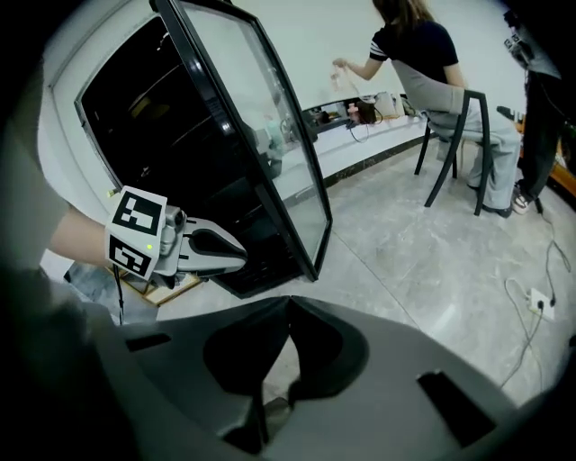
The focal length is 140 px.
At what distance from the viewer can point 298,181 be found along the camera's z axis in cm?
48.0

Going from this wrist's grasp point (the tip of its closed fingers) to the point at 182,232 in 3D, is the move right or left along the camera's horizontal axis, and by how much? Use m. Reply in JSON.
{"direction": "left", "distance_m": 0.150}

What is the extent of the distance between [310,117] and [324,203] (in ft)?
3.931

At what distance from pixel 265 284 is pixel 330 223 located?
48.9 cm

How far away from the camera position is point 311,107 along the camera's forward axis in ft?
2.891

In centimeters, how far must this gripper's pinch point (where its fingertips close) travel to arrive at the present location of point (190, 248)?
14.6

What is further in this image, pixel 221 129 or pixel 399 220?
pixel 399 220

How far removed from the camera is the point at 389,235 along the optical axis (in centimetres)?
60.9

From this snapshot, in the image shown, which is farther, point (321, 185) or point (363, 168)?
point (363, 168)

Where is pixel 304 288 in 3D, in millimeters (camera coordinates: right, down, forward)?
(65, 268, 600)

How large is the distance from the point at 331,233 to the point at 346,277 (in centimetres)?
28.4

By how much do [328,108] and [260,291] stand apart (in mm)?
1967

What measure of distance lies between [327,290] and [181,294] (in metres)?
1.119

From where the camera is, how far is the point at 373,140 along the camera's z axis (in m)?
0.994

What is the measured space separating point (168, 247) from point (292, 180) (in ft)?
1.292

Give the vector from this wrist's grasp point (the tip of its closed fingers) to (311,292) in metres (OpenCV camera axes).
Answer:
(0.102, 0.223, 0.469)

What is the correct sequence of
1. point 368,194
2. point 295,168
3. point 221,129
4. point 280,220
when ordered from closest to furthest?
point 221,129
point 280,220
point 295,168
point 368,194

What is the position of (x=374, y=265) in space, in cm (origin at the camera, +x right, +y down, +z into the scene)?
(37.7, 15.5, 54.4)

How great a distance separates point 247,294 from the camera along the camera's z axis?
0.631 m

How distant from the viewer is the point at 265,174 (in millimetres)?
280

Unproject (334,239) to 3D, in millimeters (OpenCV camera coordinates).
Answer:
(243, 47, 735)

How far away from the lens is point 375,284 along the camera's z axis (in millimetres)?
485

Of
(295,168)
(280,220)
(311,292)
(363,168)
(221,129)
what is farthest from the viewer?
(363,168)

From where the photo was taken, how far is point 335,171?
1062 mm

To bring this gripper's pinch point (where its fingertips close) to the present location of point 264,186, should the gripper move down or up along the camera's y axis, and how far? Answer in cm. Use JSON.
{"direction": "up", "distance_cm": 15.2}

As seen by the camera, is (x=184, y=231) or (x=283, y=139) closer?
(x=184, y=231)

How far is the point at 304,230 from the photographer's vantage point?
0.543m
